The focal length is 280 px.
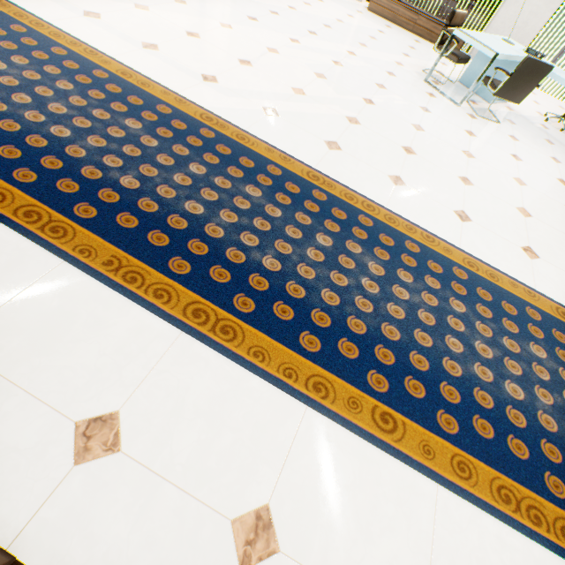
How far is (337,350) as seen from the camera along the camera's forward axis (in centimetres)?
166

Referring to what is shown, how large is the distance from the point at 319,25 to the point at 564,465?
6788mm

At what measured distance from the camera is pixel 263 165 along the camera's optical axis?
242 centimetres

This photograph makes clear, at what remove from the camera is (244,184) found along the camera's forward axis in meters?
2.23

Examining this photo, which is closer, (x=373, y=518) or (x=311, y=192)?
(x=373, y=518)

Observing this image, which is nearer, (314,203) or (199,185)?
(199,185)

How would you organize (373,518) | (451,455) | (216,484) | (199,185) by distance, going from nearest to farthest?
1. (216,484)
2. (373,518)
3. (451,455)
4. (199,185)

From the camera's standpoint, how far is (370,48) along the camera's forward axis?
17.1ft

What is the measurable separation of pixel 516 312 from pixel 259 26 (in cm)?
510

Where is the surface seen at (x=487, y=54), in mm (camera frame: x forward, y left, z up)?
(4172, -3031, 3370)

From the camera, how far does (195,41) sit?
341cm

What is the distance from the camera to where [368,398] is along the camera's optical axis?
1545 mm

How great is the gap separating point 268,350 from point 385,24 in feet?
27.9

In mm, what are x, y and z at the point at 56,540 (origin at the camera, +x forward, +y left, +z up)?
(979, 784, -894)

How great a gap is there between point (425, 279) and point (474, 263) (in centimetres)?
65

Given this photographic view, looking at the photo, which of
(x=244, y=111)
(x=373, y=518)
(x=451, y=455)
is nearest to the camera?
(x=373, y=518)

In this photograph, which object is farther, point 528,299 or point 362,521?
point 528,299

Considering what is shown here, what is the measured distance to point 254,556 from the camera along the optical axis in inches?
42.9

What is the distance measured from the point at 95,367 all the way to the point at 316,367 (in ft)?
3.54

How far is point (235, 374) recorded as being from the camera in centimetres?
144

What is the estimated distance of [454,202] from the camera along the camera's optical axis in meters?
2.96

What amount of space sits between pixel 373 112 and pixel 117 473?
4321 millimetres

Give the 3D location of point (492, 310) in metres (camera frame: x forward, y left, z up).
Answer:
(2.20, -1.63, -0.22)
